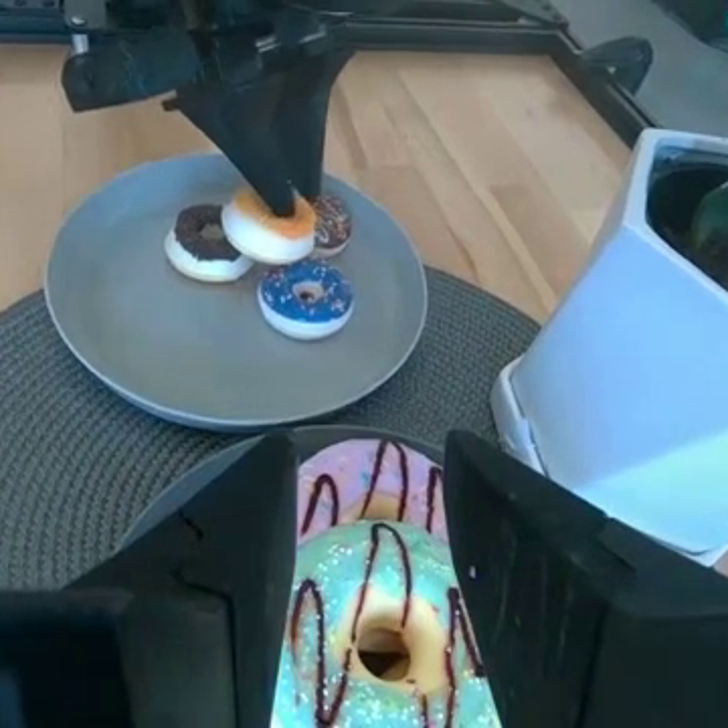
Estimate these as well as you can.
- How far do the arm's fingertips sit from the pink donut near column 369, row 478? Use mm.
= 158
